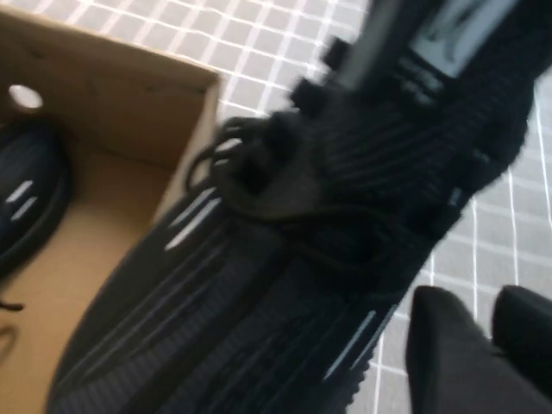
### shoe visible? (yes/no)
Yes

